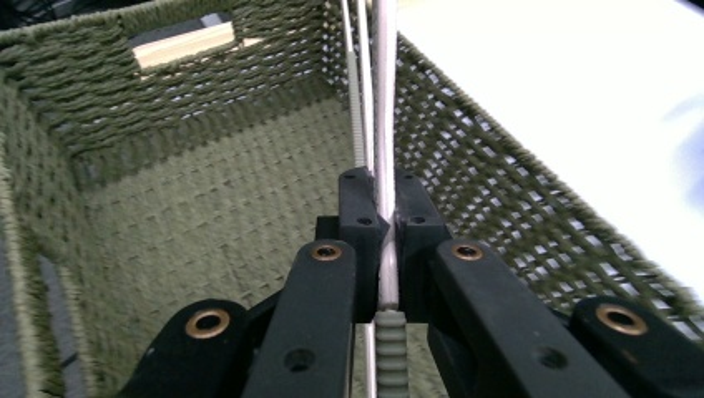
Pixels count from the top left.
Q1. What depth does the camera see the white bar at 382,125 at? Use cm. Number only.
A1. 9.0

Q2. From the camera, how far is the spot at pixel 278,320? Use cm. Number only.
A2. 5.9

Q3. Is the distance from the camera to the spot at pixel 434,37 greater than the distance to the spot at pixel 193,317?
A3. yes

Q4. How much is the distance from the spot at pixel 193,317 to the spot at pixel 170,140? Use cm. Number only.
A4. 31.0

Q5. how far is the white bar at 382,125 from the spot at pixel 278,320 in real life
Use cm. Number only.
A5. 5.4

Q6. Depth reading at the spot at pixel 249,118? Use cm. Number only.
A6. 35.5

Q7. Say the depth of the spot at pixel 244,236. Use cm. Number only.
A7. 28.9

